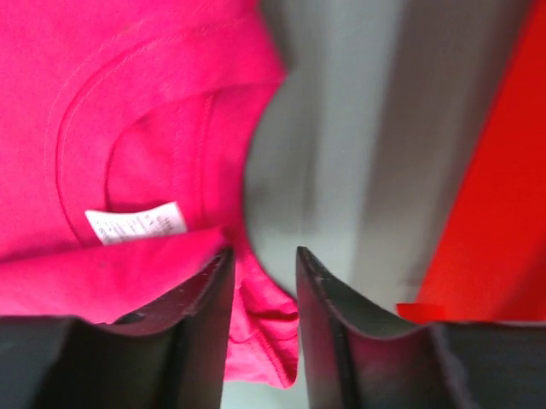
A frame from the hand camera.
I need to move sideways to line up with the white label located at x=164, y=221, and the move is 0.046 meters to the left.
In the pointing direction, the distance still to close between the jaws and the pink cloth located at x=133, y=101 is 0.023 meters.
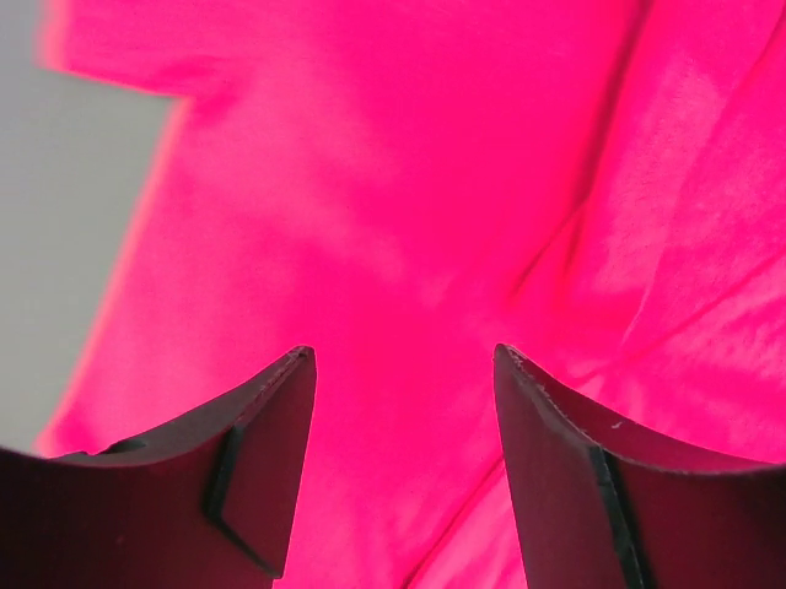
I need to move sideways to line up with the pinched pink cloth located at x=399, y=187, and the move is 0.002 meters to the left.
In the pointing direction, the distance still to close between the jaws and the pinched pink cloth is 0.103 meters.
